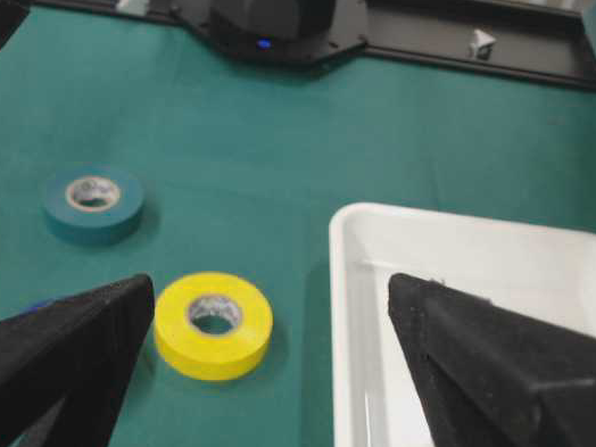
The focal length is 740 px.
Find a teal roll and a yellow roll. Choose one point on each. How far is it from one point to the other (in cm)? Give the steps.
Teal roll: at (93, 204), depth: about 52.6 cm
Yellow roll: at (213, 357), depth: about 43.1 cm
Gap across the image: about 13.6 cm
Depth gap = 52.6 - 43.1 = 9.5 cm
Straight-line distance = sqrt(gap across the image^2 + depth gap^2) = sqrt(13.6^2 + 9.5^2) = 16.6 cm
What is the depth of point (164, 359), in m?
0.443
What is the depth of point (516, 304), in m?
0.528
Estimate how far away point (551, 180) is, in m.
0.652
